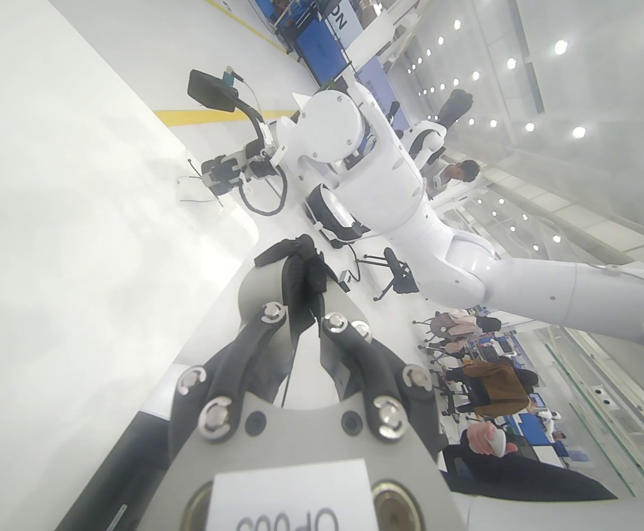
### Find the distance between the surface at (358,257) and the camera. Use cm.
Roughly 284.2 centimeters.

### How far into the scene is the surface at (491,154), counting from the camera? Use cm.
Maybe 555.5 centimeters.

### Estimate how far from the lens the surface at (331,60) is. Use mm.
4911 millimeters or so.

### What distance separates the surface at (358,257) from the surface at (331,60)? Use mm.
They're about 4837 millimeters apart.

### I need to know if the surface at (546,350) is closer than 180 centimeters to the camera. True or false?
false

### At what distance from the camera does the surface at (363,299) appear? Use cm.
Around 250.8 centimeters.

